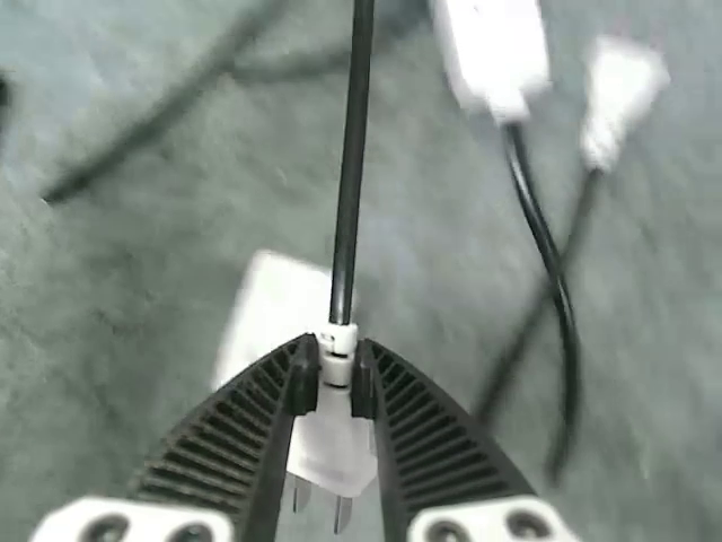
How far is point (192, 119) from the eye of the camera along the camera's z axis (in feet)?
0.655

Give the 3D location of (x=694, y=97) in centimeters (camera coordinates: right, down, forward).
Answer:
(12.5, -6.2, 19.0)

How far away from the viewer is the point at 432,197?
0.628ft

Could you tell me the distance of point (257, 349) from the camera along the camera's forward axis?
0.164 meters

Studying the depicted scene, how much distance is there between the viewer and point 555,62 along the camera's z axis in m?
0.198

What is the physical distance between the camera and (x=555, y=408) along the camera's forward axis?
17.4 centimetres

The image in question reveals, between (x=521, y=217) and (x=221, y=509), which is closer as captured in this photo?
(x=221, y=509)

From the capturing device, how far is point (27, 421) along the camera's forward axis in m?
0.176

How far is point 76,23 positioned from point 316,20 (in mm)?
98

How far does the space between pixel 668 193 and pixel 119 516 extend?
19.3 cm

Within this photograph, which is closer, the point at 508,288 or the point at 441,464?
the point at 441,464

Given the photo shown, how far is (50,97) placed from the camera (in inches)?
7.95

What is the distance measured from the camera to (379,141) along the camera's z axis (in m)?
0.197

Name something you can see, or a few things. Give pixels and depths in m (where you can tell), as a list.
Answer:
- white two-prong plug (328, 446)
- white socket block (265, 311): 0.167 m

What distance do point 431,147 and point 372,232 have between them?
0.132 feet

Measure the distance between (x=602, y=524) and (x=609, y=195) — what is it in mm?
112

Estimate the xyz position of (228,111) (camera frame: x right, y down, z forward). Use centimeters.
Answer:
(-5.0, -6.0, 20.0)
